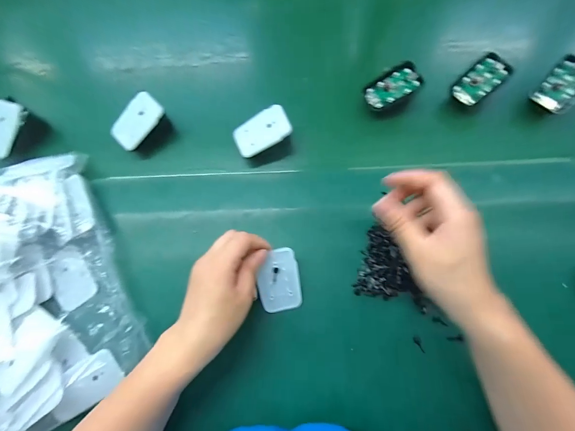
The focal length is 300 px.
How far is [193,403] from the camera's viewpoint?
30.7 centimetres

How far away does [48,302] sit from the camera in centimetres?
32.6

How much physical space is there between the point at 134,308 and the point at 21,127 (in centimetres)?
28.0

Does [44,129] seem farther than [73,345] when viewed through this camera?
Yes

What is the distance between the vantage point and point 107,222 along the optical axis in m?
0.35

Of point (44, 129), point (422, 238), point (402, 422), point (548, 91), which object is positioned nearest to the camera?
point (422, 238)

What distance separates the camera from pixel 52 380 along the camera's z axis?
290 mm

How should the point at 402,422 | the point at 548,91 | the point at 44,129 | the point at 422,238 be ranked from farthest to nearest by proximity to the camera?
the point at 44,129
the point at 548,91
the point at 402,422
the point at 422,238

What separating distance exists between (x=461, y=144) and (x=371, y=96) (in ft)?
0.56

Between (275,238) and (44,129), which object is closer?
(275,238)

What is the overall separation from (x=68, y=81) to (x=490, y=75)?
1.06 m

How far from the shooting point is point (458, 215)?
0.23 meters

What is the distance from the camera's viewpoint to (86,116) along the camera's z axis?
940 millimetres

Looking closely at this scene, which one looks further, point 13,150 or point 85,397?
point 13,150

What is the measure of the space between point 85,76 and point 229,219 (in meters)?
0.89

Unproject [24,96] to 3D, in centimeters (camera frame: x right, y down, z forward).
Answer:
(-71.0, -32.1, 79.7)

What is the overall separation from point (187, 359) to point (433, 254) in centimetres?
21.8

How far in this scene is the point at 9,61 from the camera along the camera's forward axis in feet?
2.45

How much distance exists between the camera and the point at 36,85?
0.82 m

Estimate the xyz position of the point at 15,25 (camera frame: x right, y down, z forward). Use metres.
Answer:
(-0.670, -0.466, 0.726)

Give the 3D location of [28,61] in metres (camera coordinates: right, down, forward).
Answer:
(-0.686, -0.408, 0.781)

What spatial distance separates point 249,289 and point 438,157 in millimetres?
354

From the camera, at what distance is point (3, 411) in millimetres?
277
